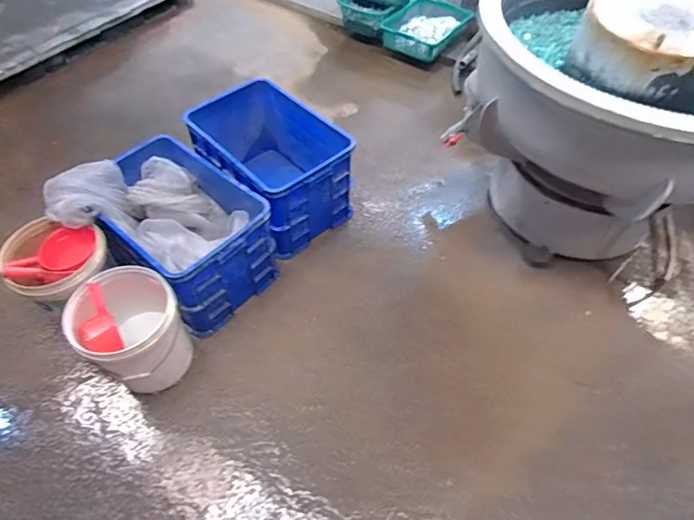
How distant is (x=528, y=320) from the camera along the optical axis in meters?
1.82

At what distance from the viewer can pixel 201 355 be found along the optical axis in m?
1.68

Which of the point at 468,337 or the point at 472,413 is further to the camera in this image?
the point at 468,337

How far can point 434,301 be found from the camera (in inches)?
73.83

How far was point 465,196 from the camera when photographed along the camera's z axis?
2.23 metres

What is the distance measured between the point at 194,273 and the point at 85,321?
13.54 inches

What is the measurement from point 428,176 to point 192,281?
4.325 ft

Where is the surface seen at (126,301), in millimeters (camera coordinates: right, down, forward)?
(-717, 134, 1491)

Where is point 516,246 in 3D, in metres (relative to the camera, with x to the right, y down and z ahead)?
(0.731, -0.058, 2.047)

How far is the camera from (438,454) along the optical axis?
57.97 inches

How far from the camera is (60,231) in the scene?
5.053ft

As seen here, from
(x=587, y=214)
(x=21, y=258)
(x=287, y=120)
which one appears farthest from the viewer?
(x=287, y=120)

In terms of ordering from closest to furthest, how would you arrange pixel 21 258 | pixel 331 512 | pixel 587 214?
pixel 331 512, pixel 21 258, pixel 587 214

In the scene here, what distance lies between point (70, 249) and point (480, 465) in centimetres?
152.7

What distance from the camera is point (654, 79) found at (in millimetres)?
1446

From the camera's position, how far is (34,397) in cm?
158.7

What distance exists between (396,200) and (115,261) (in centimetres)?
123.5

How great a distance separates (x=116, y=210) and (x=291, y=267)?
0.69 meters

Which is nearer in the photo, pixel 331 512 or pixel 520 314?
pixel 331 512

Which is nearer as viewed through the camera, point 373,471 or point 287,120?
point 373,471

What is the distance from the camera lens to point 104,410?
153.4 cm

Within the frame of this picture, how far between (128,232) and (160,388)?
0.55 m

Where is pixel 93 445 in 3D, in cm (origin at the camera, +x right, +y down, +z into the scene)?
(-82.8, 60.5, 147.8)
